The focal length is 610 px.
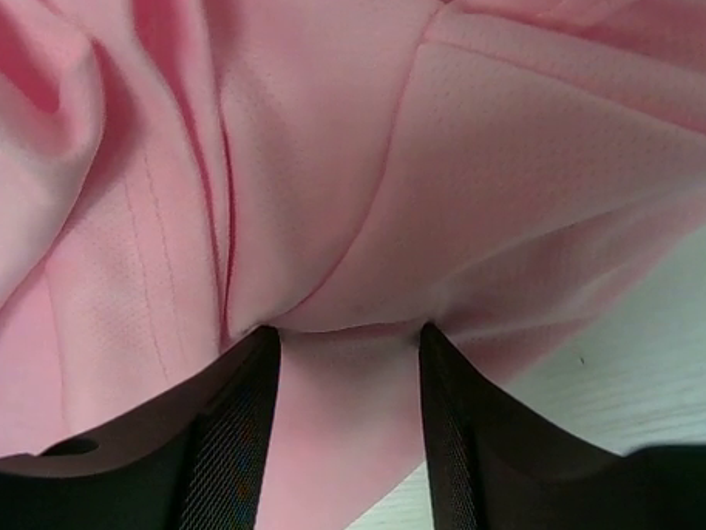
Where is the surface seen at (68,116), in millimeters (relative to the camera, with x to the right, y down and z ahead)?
(-60, -31, 129)

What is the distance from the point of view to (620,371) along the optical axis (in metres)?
0.142

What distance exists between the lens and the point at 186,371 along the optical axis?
0.523 feet

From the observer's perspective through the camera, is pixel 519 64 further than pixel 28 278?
No

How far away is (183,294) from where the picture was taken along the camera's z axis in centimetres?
14.7

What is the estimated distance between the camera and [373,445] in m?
0.177

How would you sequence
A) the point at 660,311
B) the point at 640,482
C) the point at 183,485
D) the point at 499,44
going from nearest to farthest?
the point at 640,482
the point at 183,485
the point at 499,44
the point at 660,311

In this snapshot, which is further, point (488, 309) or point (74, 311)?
point (74, 311)

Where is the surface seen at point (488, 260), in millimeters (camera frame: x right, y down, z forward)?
(28, -1, 124)

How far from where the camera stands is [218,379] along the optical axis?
10.7 cm

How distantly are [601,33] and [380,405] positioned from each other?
0.350 feet

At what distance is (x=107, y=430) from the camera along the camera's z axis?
3.32 inches

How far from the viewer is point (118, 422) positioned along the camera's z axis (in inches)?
3.47

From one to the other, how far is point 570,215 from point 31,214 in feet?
0.385

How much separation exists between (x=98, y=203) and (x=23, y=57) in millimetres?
34

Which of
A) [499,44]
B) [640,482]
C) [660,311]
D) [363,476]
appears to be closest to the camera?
[640,482]

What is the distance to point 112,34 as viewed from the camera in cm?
12.1

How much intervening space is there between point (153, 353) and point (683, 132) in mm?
130

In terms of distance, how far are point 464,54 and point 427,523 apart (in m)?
0.160

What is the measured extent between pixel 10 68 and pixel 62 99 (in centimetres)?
1.2

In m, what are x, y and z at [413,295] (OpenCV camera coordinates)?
(0.013, 0.007, 0.133)

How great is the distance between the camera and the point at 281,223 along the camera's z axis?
13.2 centimetres

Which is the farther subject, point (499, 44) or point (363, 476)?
point (363, 476)
